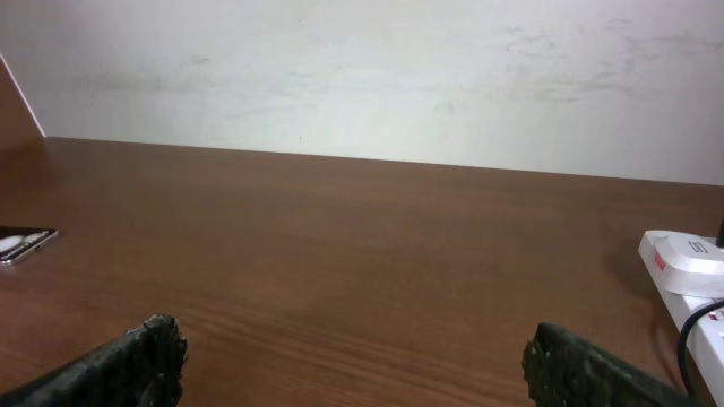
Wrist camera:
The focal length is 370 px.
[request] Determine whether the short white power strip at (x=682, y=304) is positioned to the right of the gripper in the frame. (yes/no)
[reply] yes
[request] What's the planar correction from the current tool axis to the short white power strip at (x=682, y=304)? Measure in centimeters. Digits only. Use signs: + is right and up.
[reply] [26.0, -12.5]
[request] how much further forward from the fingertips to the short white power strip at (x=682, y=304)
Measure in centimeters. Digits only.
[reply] 16.2
